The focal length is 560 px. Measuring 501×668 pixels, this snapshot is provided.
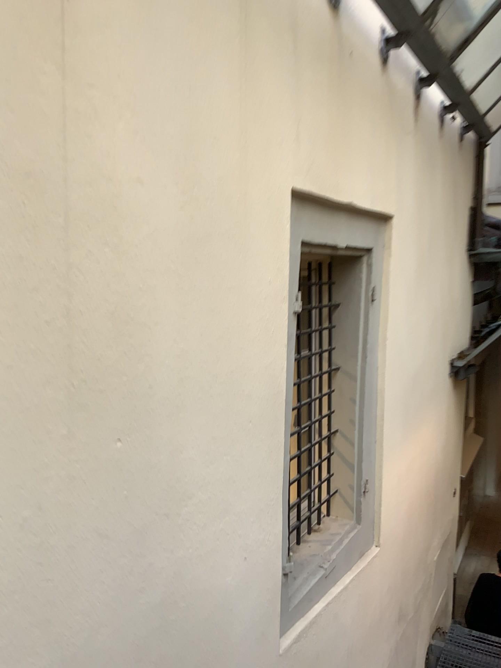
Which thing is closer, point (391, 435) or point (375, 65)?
point (375, 65)

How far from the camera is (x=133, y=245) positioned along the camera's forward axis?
1153 mm

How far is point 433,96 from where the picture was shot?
10.1 feet

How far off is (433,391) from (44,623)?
3251 millimetres

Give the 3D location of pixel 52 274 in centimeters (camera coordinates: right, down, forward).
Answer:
(-35, -10, 98)

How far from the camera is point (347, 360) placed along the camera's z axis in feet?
9.19

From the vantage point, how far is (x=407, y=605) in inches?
145

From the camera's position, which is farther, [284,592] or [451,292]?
[451,292]

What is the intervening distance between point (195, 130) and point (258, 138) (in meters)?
0.31

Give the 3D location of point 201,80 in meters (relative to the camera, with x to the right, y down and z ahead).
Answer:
(-0.12, -0.59, 1.32)

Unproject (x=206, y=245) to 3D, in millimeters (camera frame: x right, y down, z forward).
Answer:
(-113, -216, 1386)

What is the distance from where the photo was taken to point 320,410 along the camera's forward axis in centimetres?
262

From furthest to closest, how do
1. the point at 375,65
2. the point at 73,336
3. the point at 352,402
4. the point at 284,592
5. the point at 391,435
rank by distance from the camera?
the point at 391,435
the point at 352,402
the point at 375,65
the point at 284,592
the point at 73,336

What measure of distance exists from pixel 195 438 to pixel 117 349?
39 centimetres

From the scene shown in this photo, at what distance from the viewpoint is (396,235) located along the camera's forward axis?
2857 mm

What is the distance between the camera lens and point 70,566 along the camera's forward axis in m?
1.07

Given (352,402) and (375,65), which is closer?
(375,65)

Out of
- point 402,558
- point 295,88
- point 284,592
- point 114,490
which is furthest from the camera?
point 402,558

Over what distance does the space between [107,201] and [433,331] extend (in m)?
3.02

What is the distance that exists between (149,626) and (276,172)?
127cm

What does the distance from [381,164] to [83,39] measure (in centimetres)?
181

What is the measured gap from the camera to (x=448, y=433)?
4.36m

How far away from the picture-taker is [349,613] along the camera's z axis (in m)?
2.65
